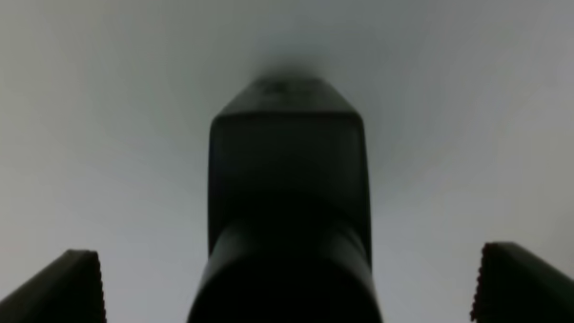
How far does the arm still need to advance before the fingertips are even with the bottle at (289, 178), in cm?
1.6 cm ahead.
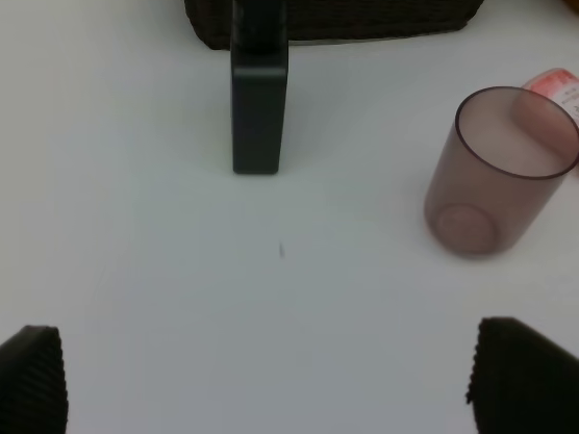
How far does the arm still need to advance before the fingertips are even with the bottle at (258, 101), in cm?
26.9 cm ahead.
